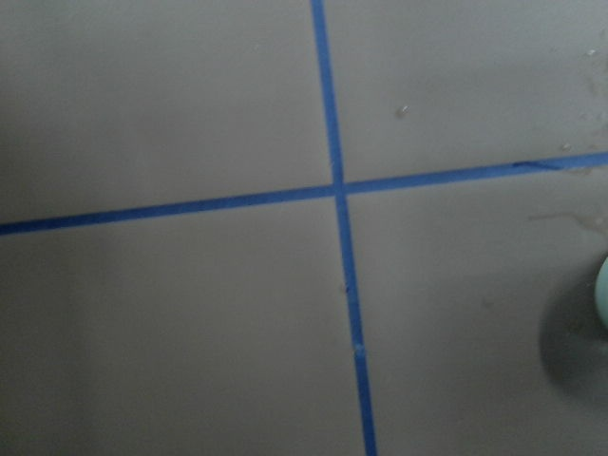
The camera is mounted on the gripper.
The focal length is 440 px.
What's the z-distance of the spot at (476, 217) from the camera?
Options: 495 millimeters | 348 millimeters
348 millimeters
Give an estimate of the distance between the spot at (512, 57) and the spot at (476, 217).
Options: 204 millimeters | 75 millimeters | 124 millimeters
124 millimeters
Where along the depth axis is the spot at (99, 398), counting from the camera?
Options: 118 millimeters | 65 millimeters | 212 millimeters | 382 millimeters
382 millimeters
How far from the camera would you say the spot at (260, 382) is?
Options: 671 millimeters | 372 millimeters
372 millimeters
